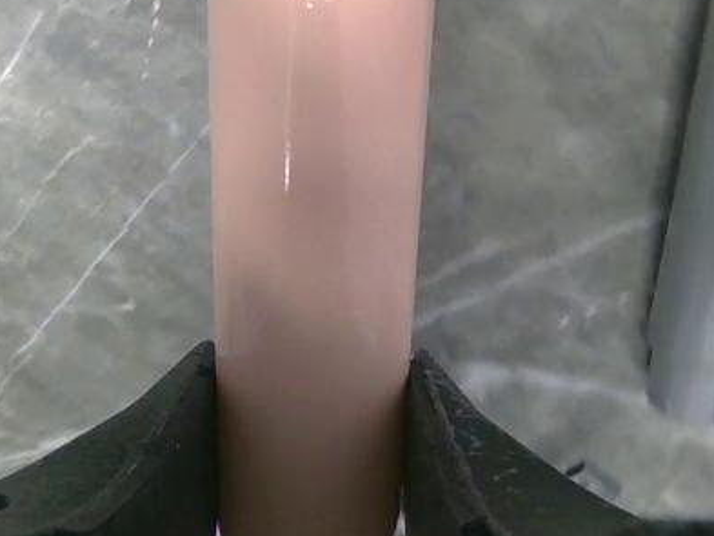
I'd like to know how much farther point x=634, y=500 is than the pink microphone seen at x=315, y=173 from where the camera is. Give it in millimetres. Answer in a sentence. -> The additional distance from the camera to point x=634, y=500, beyond the pink microphone seen at x=315, y=173, is 169 millimeters.
I'd like to know how much farther point x=669, y=49 is than point x=175, y=411 from where the camera is. Give it in millimetres. Answer in a sentence. -> The additional distance from the camera to point x=669, y=49, beyond point x=175, y=411, is 103 millimeters.
I'd like to know how much farther point x=634, y=124 is than point x=131, y=466 from where the camera is. Give it in millimetres. Answer in a sentence. -> The additional distance from the camera to point x=634, y=124, beyond point x=131, y=466, is 128 millimeters.
